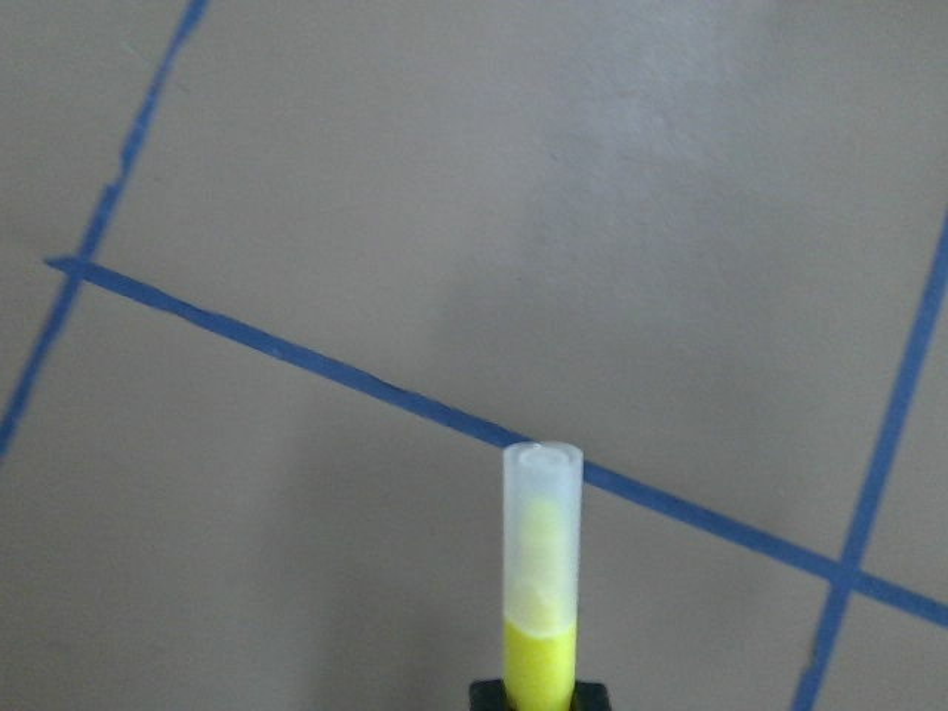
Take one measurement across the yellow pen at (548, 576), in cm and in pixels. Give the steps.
Real span ≈ 1.6 cm
Edge pixels: (502, 576), (578, 576)
Apparent span = 578 − 502 = 76 px
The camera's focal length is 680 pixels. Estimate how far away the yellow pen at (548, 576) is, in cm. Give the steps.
Distance = focal length × real span ÷ apparent span = 680 × 1.6 ÷ 76 = 14.3 cm
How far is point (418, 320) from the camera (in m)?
0.341
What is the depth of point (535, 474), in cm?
13.6
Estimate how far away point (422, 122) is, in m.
0.353
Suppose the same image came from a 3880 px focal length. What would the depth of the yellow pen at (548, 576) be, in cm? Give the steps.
Distance = focal length × real span ÷ apparent span = 3880 × 1.6 ÷ 76 = 81.7 cm
